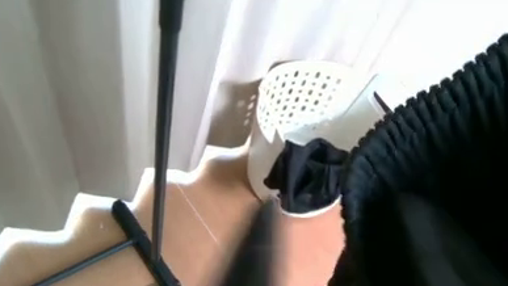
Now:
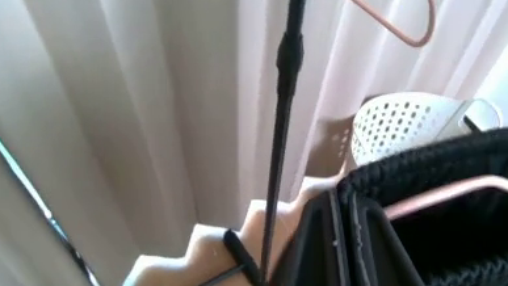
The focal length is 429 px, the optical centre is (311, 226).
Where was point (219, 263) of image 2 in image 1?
[106, 236]
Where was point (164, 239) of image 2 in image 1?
[35, 212]
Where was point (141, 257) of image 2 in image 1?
[6, 231]
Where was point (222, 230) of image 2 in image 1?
[110, 200]
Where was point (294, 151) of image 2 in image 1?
[192, 115]
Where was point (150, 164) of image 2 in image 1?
[8, 114]
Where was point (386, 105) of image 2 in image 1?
[296, 73]
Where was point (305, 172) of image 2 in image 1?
[207, 140]
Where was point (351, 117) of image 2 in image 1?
[257, 82]
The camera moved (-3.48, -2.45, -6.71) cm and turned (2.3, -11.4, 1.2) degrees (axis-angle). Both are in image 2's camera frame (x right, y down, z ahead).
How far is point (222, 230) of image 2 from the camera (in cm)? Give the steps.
Match in image 1: (110, 200)
Lens distortion: small
Without the rotation = (110, 200) rotated by (-2.3, 11.4, -1.2) degrees = (206, 222)
Shift in x = 206 − 222 = -16 px
Pixels from centre = 206 − 311 = -105 px
Depth = (focal length × move right − pixels from centre × move ahead) / shift = (429 × (-3.48) − (-105) × (-6.71)) / (-16) = (-1492.92 − 704.55) / (-16) = -2197.47 / (-16) = 137.3 cm
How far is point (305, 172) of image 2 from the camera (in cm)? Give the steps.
Match in image 1: (207, 140)
Lens distortion: small
Without the rotation = (207, 140) rotated by (-2.3, 11.4, -1.2) degrees = (293, 161)
Shift in x = 293 − 305 = -12 px
Pixels from centre = 293 − 311 = -18 px
Depth = (focal length × move right − pixels from centre × move ahead) / shift = (429 × (-3.48) − (-18) × (-6.71)) / (-12) = (-1492.92 − 120.78) / (-12) = -1613.7 / (-12) = 134.5 cm
